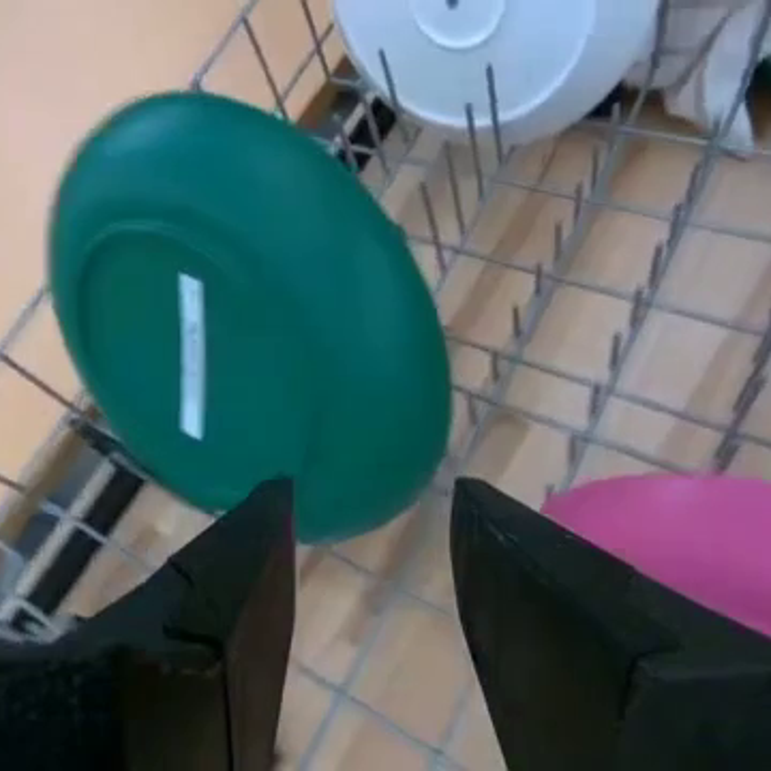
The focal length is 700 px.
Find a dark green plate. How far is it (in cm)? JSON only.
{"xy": [247, 309], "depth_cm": 29.8}
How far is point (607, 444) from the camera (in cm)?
43.0
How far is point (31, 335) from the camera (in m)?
0.636
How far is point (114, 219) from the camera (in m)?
0.314
